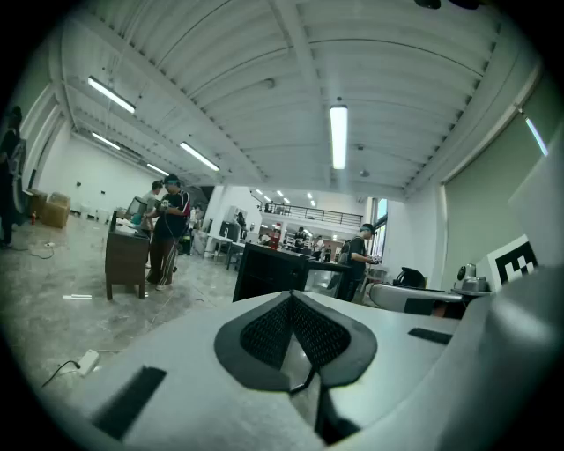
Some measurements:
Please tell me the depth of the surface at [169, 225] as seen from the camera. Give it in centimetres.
143.6 cm
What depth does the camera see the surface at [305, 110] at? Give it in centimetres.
145.3 cm
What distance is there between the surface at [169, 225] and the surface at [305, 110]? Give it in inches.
93.5 in
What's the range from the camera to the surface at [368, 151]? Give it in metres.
1.873 m
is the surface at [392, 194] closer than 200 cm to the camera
no
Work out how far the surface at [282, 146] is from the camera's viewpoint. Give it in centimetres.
233.1 cm
